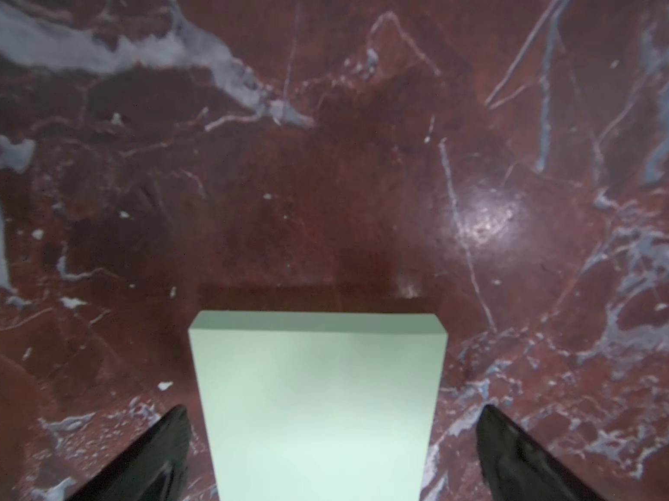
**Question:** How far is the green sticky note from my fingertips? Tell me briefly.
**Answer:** The gap is 1.1 cm.

